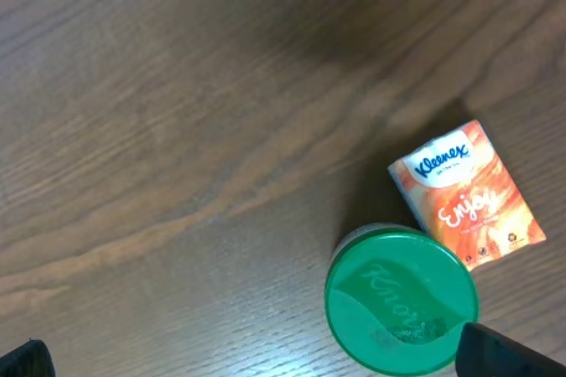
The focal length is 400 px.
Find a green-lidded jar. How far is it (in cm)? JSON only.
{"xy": [401, 289], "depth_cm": 17.6}
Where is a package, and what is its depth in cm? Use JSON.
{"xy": [452, 179], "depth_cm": 21.6}
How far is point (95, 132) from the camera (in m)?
0.31
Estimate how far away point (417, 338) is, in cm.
17.5
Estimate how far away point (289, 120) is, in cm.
27.0
